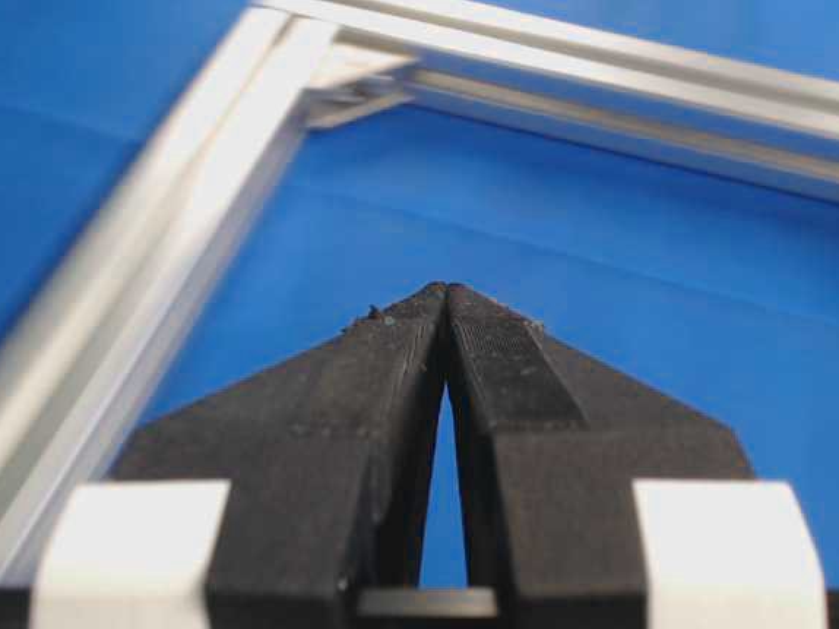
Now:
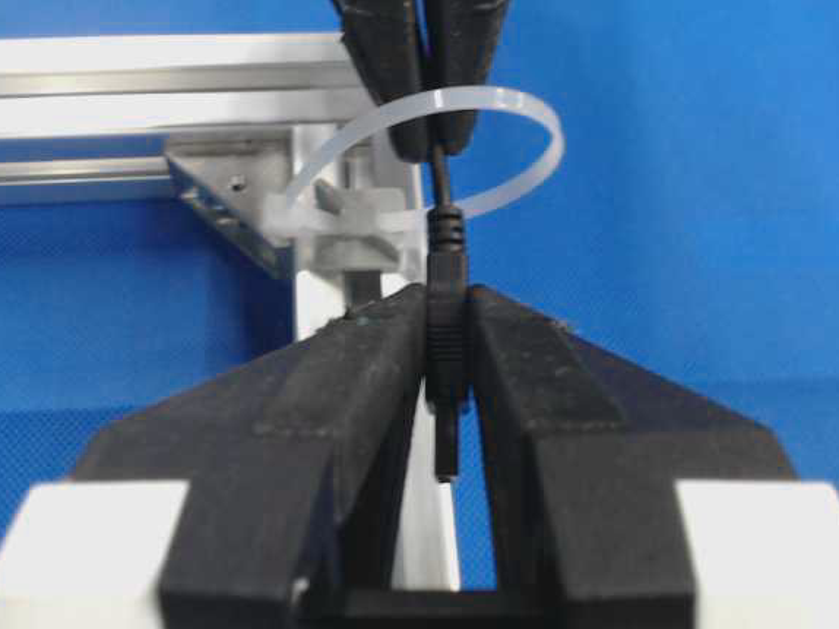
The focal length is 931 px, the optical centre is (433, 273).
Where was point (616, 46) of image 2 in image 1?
out of view
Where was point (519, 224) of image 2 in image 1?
out of view
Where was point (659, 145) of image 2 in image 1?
out of view
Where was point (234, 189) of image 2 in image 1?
out of view
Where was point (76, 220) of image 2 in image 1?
[789, 199]
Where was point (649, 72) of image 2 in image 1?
out of view
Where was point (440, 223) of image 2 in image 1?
out of view
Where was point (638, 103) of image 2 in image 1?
out of view
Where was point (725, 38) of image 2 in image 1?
out of view
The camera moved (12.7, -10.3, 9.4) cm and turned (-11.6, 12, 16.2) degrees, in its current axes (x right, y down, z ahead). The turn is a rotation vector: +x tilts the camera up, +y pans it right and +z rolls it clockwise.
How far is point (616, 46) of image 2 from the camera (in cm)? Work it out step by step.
Match in image 1: out of view, so can't triangulate
Depth by eye ≈ 27.7 cm
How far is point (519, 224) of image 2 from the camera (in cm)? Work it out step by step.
Match in image 1: out of view, so can't triangulate
Depth by eye ≈ 24.4 cm
